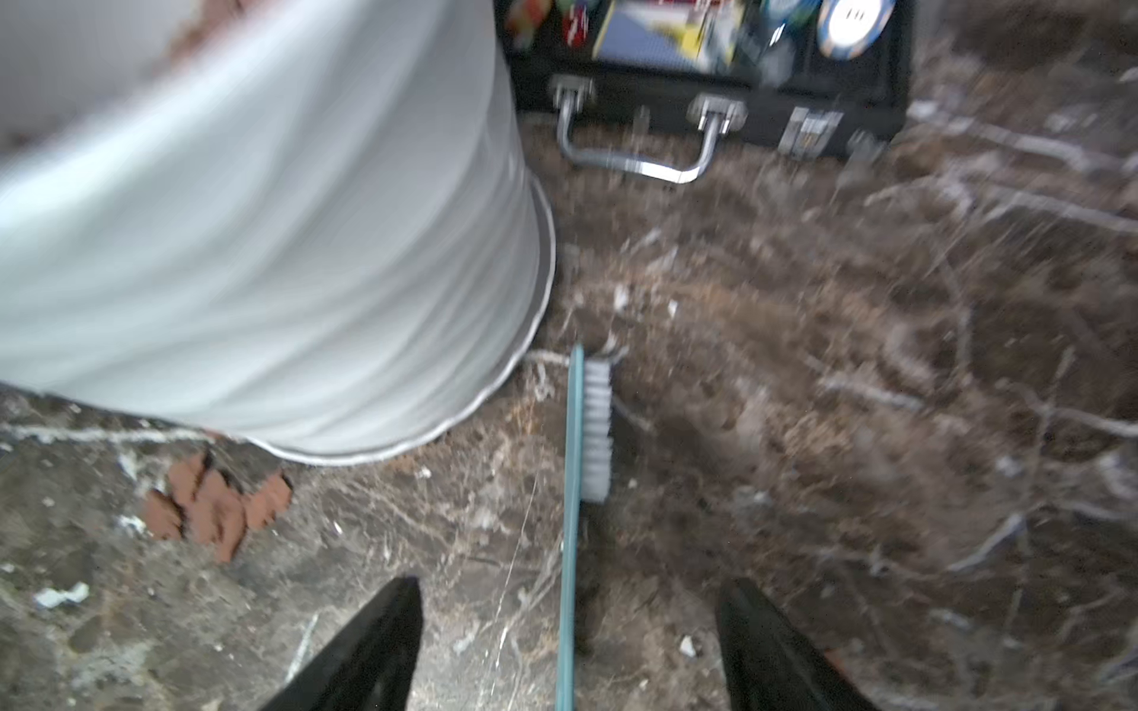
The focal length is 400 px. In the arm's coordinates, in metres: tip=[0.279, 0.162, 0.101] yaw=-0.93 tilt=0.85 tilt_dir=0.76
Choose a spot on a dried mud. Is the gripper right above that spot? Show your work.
Dried mud: pixel (209, 505)
Going straight down, the gripper lands at: (594, 564)
Offset right in the image ≈ -0.209 m
Offset up in the image ≈ 0.024 m
Image right, in the arm's axes = (cos(yaw), sin(yaw)) = (cos(-0.93), sin(-0.93)) = (0.598, -0.802)
Image up, in the arm's axes = (-sin(yaw), cos(yaw)) = (0.802, 0.598)
Move = offset right × image right + offset up × image up = -0.209 × (0.598, -0.802) + 0.024 × (0.802, 0.598) = (-0.106, 0.182) m
New position = tip + move = (0.279, 0.162) + (-0.106, 0.182) = (0.173, 0.344) m
Distance to move = √((-0.106)² + 0.182²) = 0.211 m
Lined up (within 0.02 m)? 0.211 ≥ 0.02, so no
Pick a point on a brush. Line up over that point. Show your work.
Brush: pixel (571, 524)
Going straight down, the gripper lands at: (594, 564)
Offset right in the image ≈ -0.010 m
Offset up in the image ≈ 0.017 m
Image right, in the arm's axes = (cos(yaw), sin(yaw)) = (cos(-0.93), sin(-0.93)) = (0.598, -0.802)
Image up, in the arm's axes = (-sin(yaw), cos(yaw)) = (0.802, 0.598)
Move = offset right × image right + offset up × image up = -0.010 × (0.598, -0.802) + 0.017 × (0.802, 0.598) = (0.008, 0.018) m
New position = tip + move = (0.279, 0.162) + (0.008, 0.018) = (0.287, 0.180) m
Distance to move = √(0.008² + 0.018²) = 0.01970 m
Lined up already (within 0.02 m)? 0.01970 < 0.02, so yes
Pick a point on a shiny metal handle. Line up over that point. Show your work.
Shiny metal handle: pixel (640, 160)
Going straight down, the gripper lands at: (594, 564)
Offset right in the image ≈ 0.034 m
Offset up in the image ≈ 0.225 m
Image right, in the arm's axes = (cos(yaw), sin(yaw)) = (cos(-0.93), sin(-0.93)) = (0.598, -0.802)
Image up, in the arm's axes = (-sin(yaw), cos(yaw)) = (0.802, 0.598)
Move = offset right × image right + offset up × image up = 0.034 × (0.598, -0.802) + 0.225 × (0.802, 0.598) = (0.201, 0.107) m
New position = tip + move = (0.279, 0.162) + (0.201, 0.107) = (0.480, 0.269) m
Distance to move = √(0.201² + 0.107²) = 0.228 m
Lined up already (within 0.02 m)? 0.228 ≥ 0.02, so no
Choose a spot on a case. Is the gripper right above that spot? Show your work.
Case: pixel (763, 99)
Going straight down, the gripper lands at: (594, 564)
Offset right in the image ≈ 0.106 m
Offset up in the image ≈ 0.235 m
Image right, in the arm's axes = (cos(yaw), sin(yaw)) = (cos(-0.93), sin(-0.93)) = (0.598, -0.802)
Image up, in the arm's axes = (-sin(yaw), cos(yaw)) = (0.802, 0.598)
Move = offset right × image right + offset up × image up = 0.106 × (0.598, -0.802) + 0.235 × (0.802, 0.598) = (0.252, 0.056) m
New position = tip + move = (0.279, 0.162) + (0.252, 0.056) = (0.531, 0.218) m
Distance to move = √(0.252² + 0.056²) = 0.258 m
Lined up (within 0.02 m)? 0.258 ≥ 0.02, so no
